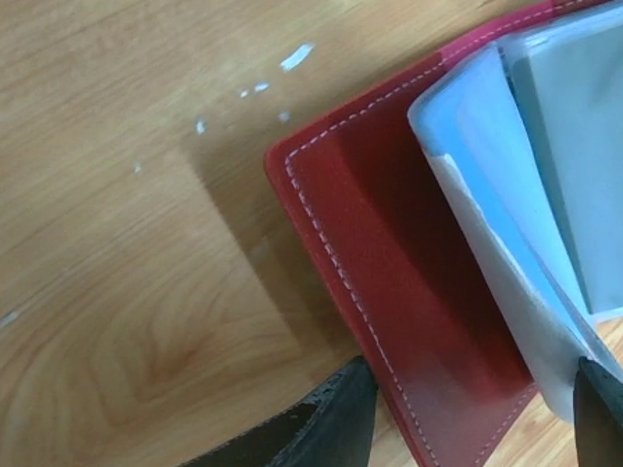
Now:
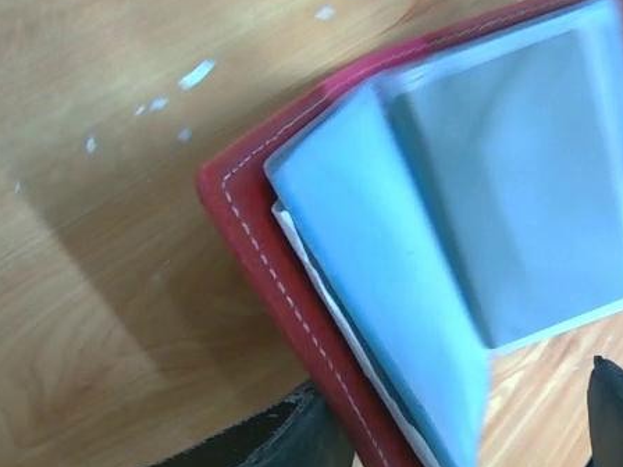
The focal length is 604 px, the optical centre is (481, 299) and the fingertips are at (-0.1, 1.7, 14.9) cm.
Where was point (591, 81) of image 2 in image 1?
out of view
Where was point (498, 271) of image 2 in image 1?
[601, 242]
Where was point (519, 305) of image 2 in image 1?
[619, 275]
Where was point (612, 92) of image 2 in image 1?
out of view
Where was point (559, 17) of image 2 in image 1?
out of view
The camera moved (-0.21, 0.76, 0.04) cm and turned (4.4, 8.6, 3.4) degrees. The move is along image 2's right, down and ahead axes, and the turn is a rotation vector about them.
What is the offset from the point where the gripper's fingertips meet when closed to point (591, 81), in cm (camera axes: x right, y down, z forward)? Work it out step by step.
In image 1: out of view, so can't triangulate
Estimated depth: about 16.1 cm
Right of the camera = (x - centre x) * depth / focal length = (591 - 481) * 16.1 / 604 = 2.9 cm
Down from the camera = (y - centre y) * depth / focal length = (81 - 299) * 16.1 / 604 = -5.8 cm
From the fingertips = (right, down, depth) - fingertips = (2.9, -5.8, 16.1) - (-0.1, 1.7, 14.9) = (3.0, -7.5, 1.2) cm
Would the fingertips close on that exact spot? no
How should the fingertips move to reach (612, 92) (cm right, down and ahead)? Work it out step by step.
In image 1: out of view, so can't triangulate
Estimated depth: about 16.3 cm
Right of the camera = (x - centre x) * depth / focal length = (612 - 481) * 16.3 / 604 = 3.5 cm
Down from the camera = (y - centre y) * depth / focal length = (92 - 299) * 16.3 / 604 = -5.6 cm
From the fingertips = (right, down, depth) - fingertips = (3.5, -5.6, 16.3) - (-0.1, 1.7, 14.9) = (3.6, -7.3, 1.4) cm
Would the fingertips close on that exact spot? no
